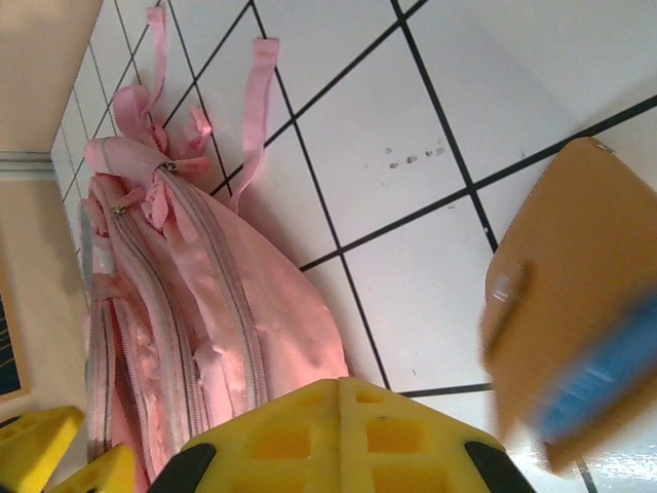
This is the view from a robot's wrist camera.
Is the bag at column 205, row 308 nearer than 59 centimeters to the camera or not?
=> Yes
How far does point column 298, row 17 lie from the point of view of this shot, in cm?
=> Roughly 27.1 centimeters
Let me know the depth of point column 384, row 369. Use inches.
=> Roughly 10.4 inches
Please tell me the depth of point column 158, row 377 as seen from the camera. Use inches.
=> Roughly 9.8 inches
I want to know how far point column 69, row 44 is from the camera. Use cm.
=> Roughly 54.1 centimeters
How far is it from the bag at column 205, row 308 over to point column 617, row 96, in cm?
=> Roughly 22.6 centimeters
